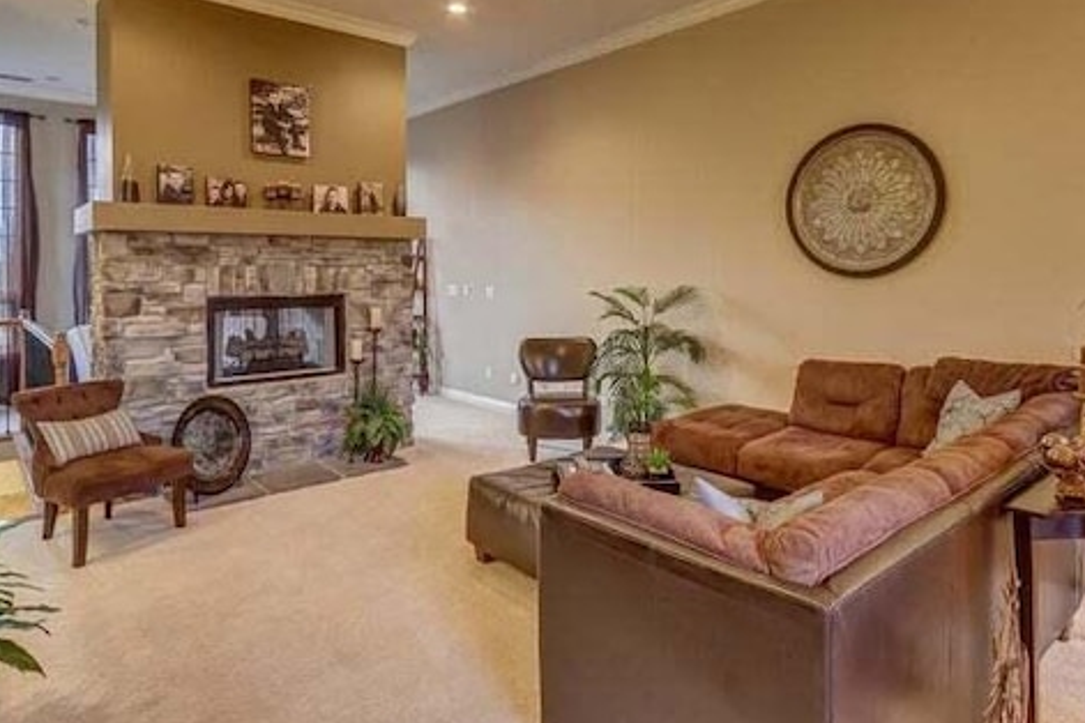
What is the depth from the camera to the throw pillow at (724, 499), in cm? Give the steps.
Edges: (691, 484), (753, 518)
Physical size across the view ≈ 22.2 cm
Apparent size = √((753 − 691)² + (518 − 484)²) = 71 px
Focal length ≈ 710 px
Depth = focal length × physical size ÷ apparent size = 710 × 22.2 ÷ 71 = 222.0 cm
